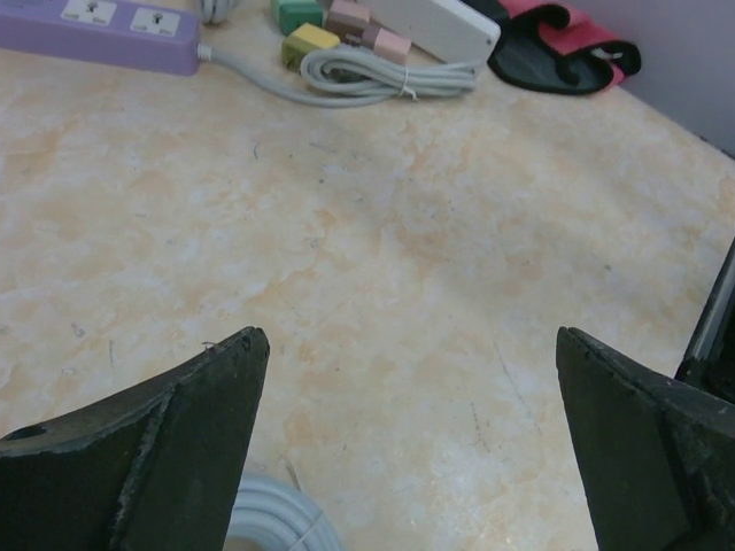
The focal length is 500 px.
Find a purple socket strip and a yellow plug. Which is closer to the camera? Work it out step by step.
Purple socket strip: at (132, 35), depth ≈ 39.6 cm
Yellow plug: at (309, 39), depth ≈ 45.4 cm
Compare the depths: 39.6 < 45.4
Closer to the camera: purple socket strip
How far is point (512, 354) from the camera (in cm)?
35.0
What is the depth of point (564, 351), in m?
0.143
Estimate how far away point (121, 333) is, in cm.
29.0
